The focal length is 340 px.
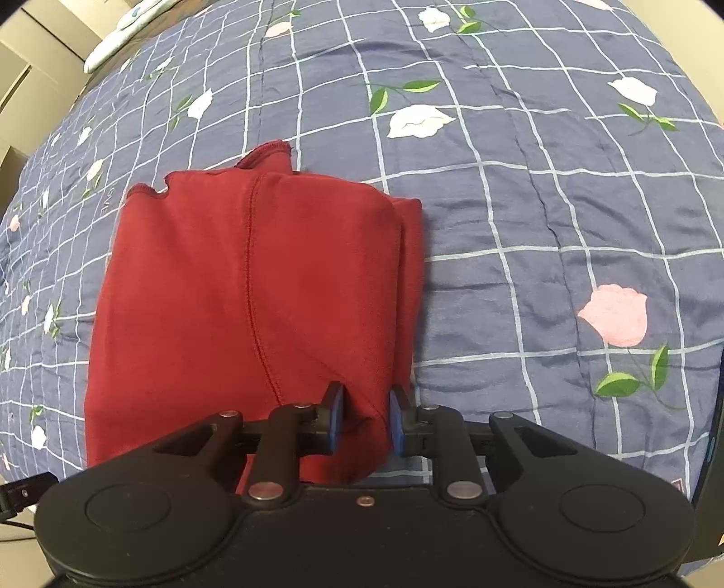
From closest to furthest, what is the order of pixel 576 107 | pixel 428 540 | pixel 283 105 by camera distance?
pixel 428 540 → pixel 576 107 → pixel 283 105

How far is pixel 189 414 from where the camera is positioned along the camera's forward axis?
17.4cm

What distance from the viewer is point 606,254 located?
0.181 metres

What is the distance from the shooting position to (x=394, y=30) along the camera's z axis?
273 millimetres

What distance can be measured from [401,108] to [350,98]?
53 millimetres

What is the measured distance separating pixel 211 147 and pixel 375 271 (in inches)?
10.44

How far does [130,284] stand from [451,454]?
24.8cm

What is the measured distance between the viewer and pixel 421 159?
9.03 inches

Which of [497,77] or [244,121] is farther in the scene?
[244,121]

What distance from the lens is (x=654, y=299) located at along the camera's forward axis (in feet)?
0.542

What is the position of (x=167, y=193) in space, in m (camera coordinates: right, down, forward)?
(-0.175, -0.104, 0.246)

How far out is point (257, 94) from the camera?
0.307 m

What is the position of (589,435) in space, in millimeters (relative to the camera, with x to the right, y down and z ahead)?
(136, 76, 163)

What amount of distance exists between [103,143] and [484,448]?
685mm

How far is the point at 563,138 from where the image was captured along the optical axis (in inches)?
8.14

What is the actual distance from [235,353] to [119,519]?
155mm

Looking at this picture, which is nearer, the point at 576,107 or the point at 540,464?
the point at 540,464

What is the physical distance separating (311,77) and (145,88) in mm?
377

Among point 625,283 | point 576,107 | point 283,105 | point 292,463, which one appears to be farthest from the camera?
point 283,105

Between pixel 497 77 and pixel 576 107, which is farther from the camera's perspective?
pixel 497 77

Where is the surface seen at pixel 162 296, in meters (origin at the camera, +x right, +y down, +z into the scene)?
(-0.141, -0.010, 0.203)

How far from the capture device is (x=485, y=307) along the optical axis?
200 mm

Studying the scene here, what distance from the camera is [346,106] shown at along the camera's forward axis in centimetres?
26.3
